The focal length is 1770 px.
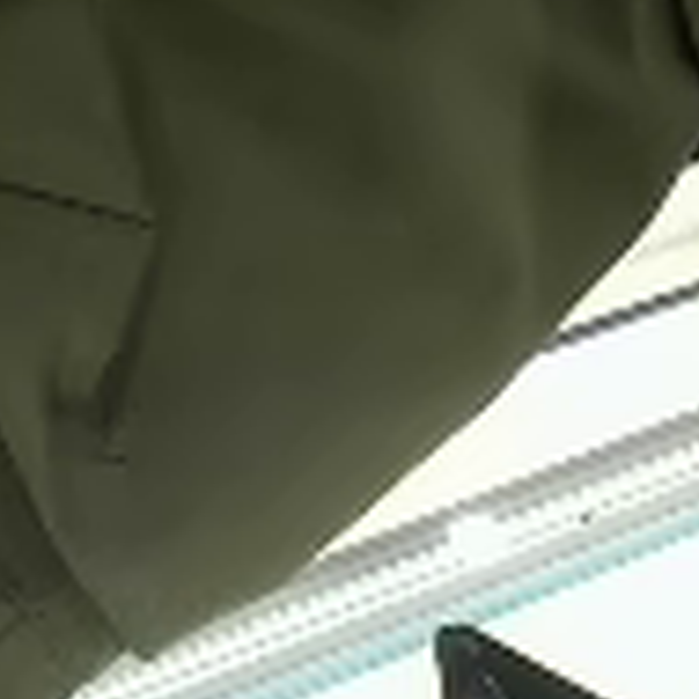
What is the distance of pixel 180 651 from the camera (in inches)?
13.88

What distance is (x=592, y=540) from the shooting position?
1.287ft

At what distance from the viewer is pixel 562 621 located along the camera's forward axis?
391 mm

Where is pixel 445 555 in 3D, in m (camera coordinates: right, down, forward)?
(0.020, 0.043, 0.376)

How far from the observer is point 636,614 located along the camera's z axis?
15.74 inches

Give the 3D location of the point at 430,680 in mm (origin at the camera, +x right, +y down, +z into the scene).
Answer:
(17, 70, 378)

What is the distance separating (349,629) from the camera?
1.209 ft

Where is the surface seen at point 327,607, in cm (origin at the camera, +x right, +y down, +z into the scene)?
(-0.5, 5.3, 36.5)

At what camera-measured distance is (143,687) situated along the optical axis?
35.0 centimetres

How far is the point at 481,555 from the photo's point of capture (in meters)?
0.380

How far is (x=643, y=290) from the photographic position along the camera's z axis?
0.391 metres

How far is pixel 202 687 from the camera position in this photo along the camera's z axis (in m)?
0.356
